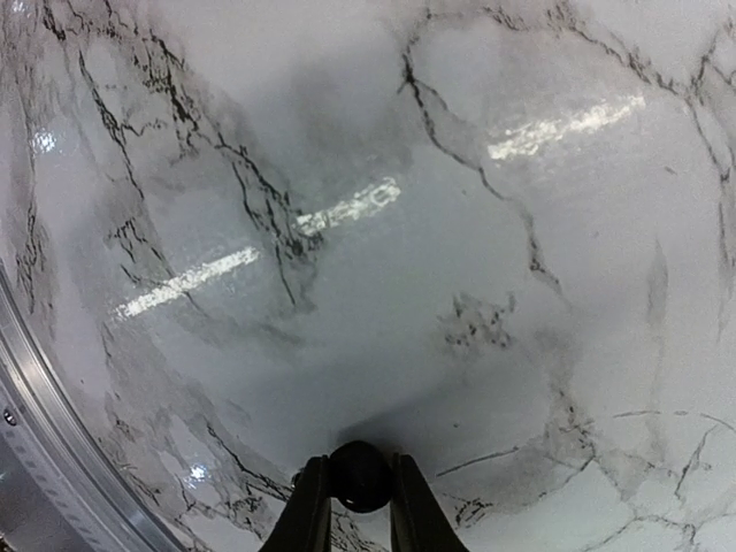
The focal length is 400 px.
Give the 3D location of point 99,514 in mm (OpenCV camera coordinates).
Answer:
(-139, 130, 154)

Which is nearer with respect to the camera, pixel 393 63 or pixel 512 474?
pixel 393 63

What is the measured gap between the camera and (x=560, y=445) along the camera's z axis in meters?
0.09

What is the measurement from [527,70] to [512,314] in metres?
0.05

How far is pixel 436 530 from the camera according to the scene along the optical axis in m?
0.06

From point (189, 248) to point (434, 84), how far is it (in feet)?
0.21

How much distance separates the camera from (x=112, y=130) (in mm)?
82

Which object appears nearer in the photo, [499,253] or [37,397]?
[499,253]

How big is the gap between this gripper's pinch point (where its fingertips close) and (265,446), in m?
0.03

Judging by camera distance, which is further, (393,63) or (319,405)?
(319,405)

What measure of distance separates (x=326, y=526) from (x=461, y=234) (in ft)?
0.23

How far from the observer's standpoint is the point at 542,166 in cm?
6.7

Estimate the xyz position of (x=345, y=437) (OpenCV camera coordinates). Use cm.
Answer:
(-0.3, 4.2, 9.6)

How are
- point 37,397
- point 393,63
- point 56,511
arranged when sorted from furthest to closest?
1. point 56,511
2. point 37,397
3. point 393,63

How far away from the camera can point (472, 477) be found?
0.304ft

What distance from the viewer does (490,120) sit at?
0.220ft

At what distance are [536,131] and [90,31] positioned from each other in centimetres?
11.2

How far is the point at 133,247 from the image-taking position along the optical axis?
0.09 metres

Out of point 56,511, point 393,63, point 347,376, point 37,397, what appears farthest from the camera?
point 56,511

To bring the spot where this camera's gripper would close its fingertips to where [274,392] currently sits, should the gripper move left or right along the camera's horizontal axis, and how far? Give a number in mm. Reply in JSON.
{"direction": "left", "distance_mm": 22}

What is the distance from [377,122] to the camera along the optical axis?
0.234 ft

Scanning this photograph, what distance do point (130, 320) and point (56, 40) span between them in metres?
0.09

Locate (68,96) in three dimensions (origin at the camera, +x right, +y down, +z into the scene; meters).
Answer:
(-0.080, -0.049, 0.082)

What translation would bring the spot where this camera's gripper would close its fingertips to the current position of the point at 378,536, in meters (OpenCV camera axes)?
(0.005, 0.032, 0.013)

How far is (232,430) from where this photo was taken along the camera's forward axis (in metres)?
0.10

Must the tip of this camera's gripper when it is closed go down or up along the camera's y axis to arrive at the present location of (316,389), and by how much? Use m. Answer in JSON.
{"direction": "up", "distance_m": 0.024}

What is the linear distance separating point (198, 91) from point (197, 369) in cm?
7.0
